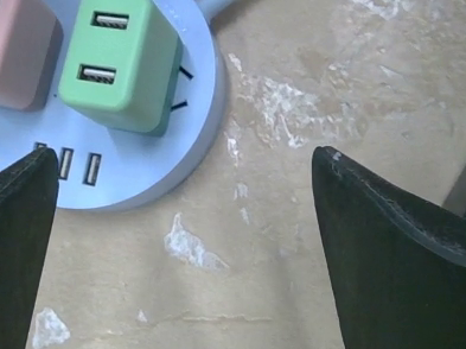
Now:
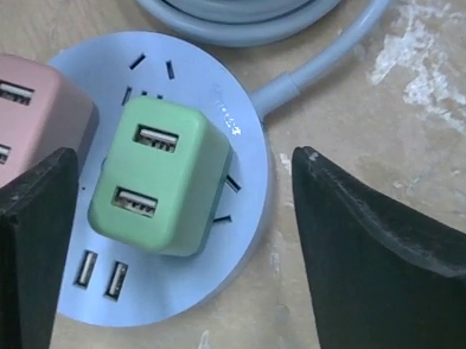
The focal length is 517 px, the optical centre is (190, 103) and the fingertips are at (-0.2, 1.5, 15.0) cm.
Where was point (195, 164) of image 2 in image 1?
[145, 39]
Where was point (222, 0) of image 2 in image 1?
out of view
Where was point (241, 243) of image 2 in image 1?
[197, 123]
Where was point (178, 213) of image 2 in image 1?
[134, 79]
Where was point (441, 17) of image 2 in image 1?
out of view
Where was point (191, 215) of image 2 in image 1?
[148, 90]
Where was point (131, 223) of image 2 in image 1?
[94, 91]
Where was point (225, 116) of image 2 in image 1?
[174, 18]
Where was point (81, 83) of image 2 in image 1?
out of view
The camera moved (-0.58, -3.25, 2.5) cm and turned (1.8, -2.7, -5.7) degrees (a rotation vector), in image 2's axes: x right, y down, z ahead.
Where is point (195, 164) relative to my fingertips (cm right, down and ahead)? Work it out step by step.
Match in image 1: (145, 39)
Lens distortion: small
Without the rotation = (145, 39) rotated by (-1.8, 2.7, 5.7) degrees = (175, 53)
Parallax in y = 53 − 164 = -111 px
Pixels from centre = 53 − 103 = -50 px
Depth = (focal length × move down − pixels from centre × move ahead) ÷ parallax = (517 × (-3.25) − (-50) × 2.5) ÷ (-111) = (-1680.25 − (-125)) ÷ (-111) = -1555.25 ÷ (-111) = 14.0 cm
Right of the camera = (x − centre x) × depth ÷ focal length = (195 − 190) × 14.0 ÷ 517 = 0.1 cm
Down from the camera = (y − centre y) × depth ÷ focal length = (164 − 103) × 14.0 ÷ 517 = 1.7 cm
From the fingertips = (right, down, depth) − fingertips = (0.1, 1.7, 14.0) − (-0.2, 1.5, 15.0) = (0.3, 0.2, -1.0) cm
Between the fingers? yes
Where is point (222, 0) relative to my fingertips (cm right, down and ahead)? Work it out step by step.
Match in image 1: out of view, so can't triangulate
Depth by eye ≈ 19.5 cm
Right of the camera = (x − centre x) × depth ÷ focal length = (222 − 190) × 19.5 ÷ 517 = 1.2 cm
Down from the camera = (y − centre y) × depth ÷ focal length = (0 − 103) × 19.5 ÷ 517 = -3.9 cm
From the fingertips = (right, down, depth) − fingertips = (1.2, -3.9, 19.5) − (-0.2, 1.5, 15.0) = (1.4, -5.4, 4.5) cm
Between the fingers? no
